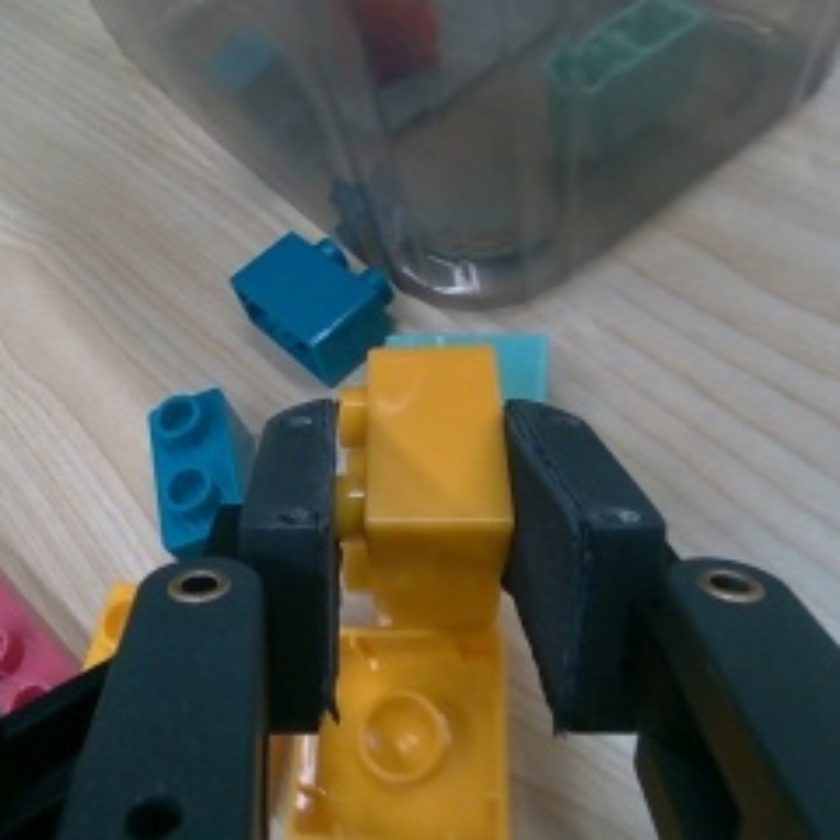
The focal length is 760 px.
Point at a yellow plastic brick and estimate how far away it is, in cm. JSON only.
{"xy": [425, 516], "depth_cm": 8.5}
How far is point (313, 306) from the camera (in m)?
0.162
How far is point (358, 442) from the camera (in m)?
0.097
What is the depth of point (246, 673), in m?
0.058
